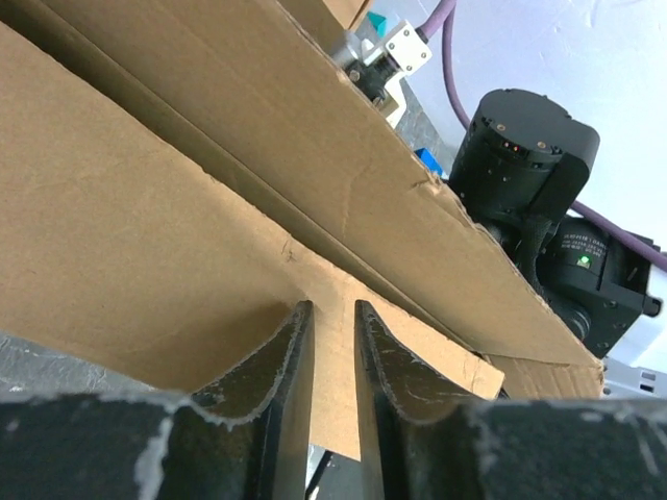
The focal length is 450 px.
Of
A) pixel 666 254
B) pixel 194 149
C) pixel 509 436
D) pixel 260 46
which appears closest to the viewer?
pixel 509 436

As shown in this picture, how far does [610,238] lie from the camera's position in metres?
0.28

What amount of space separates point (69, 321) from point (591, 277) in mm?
265

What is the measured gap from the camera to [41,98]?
0.10 m

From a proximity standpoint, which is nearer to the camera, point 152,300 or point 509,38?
point 152,300

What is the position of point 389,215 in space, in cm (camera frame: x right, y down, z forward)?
(1.6, -1.0, 13.3)

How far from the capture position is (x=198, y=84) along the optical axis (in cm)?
10.9

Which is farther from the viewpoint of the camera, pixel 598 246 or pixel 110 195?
pixel 598 246

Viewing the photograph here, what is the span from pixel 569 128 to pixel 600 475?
249mm

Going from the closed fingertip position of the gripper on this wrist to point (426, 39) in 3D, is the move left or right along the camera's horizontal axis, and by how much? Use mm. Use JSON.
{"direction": "right", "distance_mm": 46}

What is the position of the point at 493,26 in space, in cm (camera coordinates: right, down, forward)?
(17.4, -24.3, 48.6)

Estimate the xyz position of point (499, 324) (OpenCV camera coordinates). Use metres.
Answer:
(0.066, 0.030, 0.179)

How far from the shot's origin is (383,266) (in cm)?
16.5

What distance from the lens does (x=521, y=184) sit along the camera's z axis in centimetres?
24.2

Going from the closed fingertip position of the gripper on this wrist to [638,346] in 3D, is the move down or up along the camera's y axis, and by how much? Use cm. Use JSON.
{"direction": "down", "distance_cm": 3.9}

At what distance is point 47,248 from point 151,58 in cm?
5.1

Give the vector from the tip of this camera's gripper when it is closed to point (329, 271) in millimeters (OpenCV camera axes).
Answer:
(-1, -11, 12)

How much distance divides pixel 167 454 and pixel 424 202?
0.10m

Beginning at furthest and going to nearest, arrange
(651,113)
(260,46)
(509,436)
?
(651,113) → (260,46) → (509,436)

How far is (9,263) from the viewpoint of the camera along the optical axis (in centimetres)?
10.1

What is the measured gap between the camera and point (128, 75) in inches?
4.50

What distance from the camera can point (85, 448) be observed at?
0.03 m

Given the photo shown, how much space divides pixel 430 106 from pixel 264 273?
0.50 metres

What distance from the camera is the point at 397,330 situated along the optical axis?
0.590 feet

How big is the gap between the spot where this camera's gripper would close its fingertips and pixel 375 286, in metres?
0.04

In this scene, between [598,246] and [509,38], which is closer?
[598,246]

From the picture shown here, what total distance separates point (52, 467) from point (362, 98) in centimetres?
8.5
